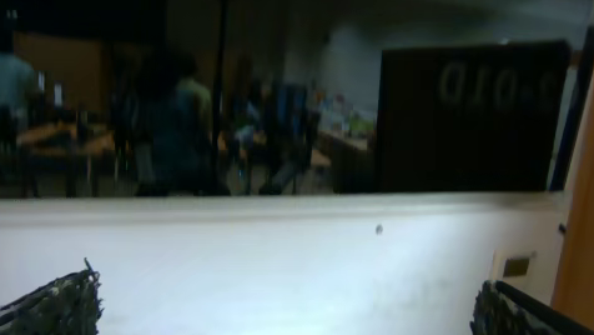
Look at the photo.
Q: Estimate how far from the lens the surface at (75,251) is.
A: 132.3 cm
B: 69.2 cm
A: B
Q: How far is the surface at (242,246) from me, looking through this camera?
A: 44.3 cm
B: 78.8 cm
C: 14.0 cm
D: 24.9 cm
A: B
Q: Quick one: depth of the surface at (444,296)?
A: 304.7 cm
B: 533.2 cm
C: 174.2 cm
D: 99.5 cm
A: D
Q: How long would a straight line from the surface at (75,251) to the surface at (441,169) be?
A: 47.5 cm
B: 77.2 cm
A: B
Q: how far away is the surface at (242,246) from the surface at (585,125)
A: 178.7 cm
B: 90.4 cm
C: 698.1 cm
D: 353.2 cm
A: B
